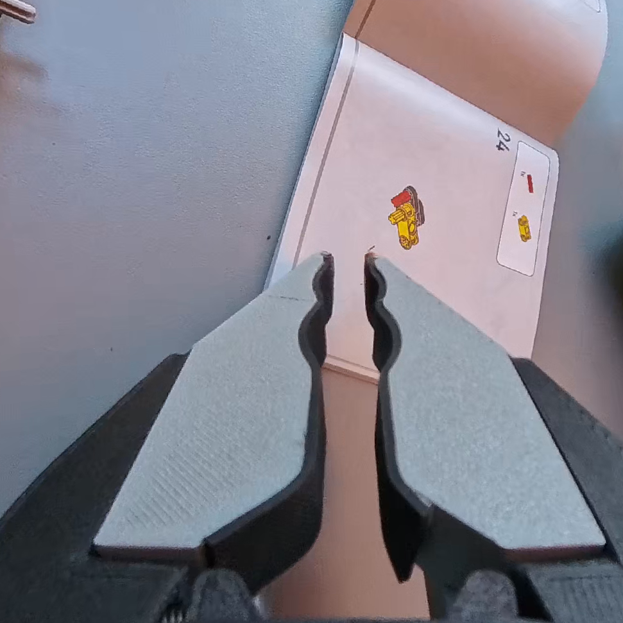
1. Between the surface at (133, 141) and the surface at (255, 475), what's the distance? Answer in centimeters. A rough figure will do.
12 cm
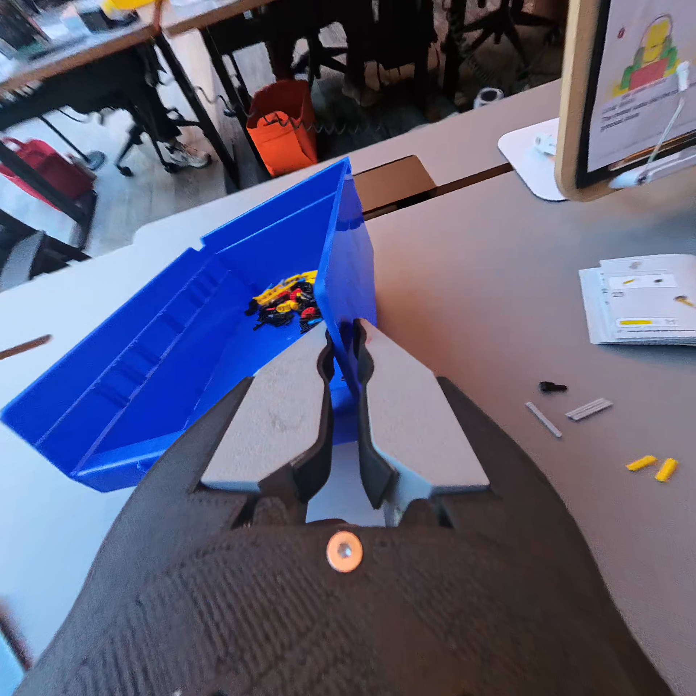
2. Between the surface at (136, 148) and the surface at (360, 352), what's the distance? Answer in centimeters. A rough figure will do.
305 cm
